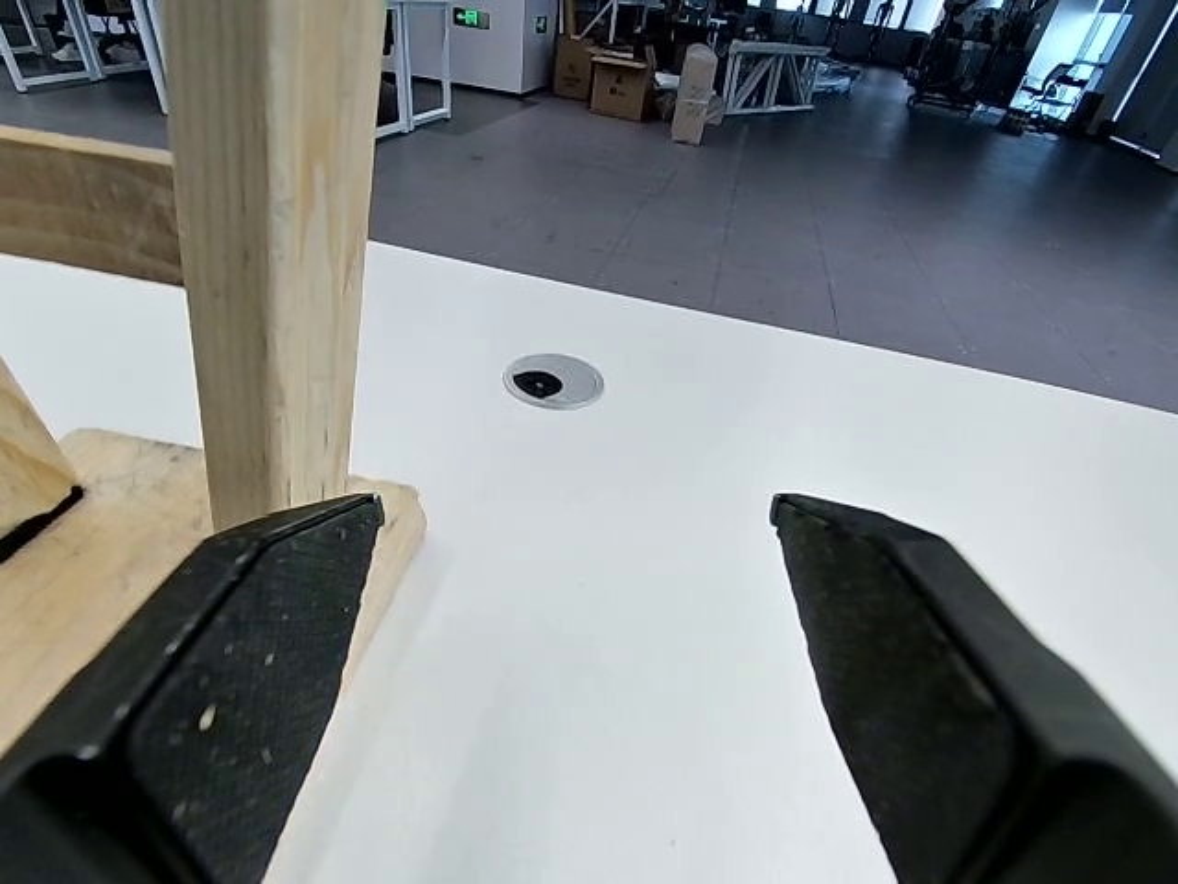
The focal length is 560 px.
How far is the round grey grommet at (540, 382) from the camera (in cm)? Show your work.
True size ≈ 5.7 cm
Opposite edges: (505, 382), (602, 382)
Size in the image = 602 - 505 = 97 px
Depth = focal length × true size / size in the image = 560 × 5.7 / 97 = 32.9 cm
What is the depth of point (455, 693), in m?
0.186
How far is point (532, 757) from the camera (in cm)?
17.3
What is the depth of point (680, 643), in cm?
20.7
